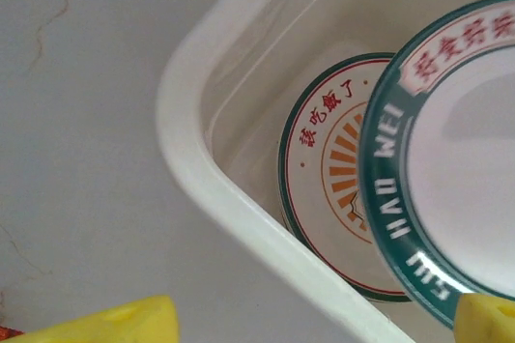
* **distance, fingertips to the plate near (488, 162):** 14.6 cm
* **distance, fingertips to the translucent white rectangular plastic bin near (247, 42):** 10.6 cm
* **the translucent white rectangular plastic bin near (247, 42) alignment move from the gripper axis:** left: 2.7 cm, up: 5.3 cm
